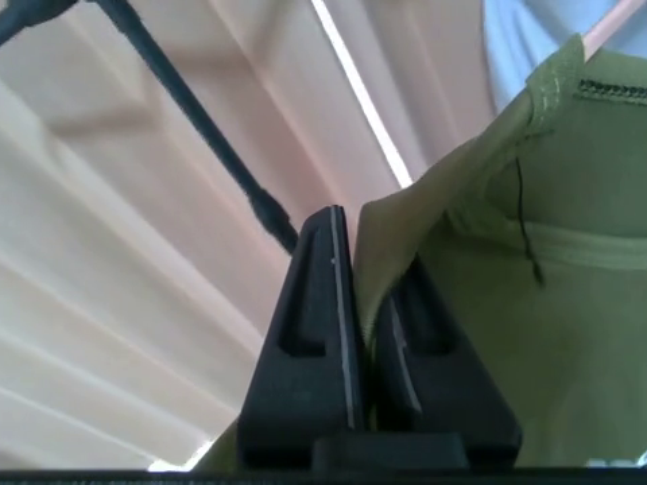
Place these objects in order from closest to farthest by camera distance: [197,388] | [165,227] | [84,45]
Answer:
1. [84,45]
2. [165,227]
3. [197,388]

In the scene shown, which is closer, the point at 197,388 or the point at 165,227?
the point at 165,227

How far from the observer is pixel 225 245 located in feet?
2.759

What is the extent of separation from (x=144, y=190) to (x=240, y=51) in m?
0.297

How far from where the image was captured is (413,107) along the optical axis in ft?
2.286

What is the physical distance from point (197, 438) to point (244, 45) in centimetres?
108.5

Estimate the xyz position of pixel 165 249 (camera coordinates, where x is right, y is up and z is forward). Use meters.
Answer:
(-0.307, -0.014, 0.842)

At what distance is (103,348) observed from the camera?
38.40 inches

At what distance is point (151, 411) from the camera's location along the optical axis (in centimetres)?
114.1

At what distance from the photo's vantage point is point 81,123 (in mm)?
669

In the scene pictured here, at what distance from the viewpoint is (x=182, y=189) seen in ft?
2.450

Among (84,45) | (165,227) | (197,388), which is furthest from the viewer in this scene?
(197,388)

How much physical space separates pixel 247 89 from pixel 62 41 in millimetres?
248

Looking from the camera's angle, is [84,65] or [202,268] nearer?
[84,65]

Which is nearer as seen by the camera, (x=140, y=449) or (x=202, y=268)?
(x=202, y=268)

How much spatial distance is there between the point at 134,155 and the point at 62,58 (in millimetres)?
167

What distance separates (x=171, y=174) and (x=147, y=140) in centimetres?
6.9

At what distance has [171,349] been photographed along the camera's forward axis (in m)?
1.022

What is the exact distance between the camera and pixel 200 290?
92.2 centimetres

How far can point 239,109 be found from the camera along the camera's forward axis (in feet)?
2.191

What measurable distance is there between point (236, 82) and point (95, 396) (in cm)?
85.8

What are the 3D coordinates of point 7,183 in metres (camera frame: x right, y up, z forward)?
(-0.522, 0.097, 0.711)

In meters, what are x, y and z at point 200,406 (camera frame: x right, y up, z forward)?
(-0.330, -0.436, 1.159)
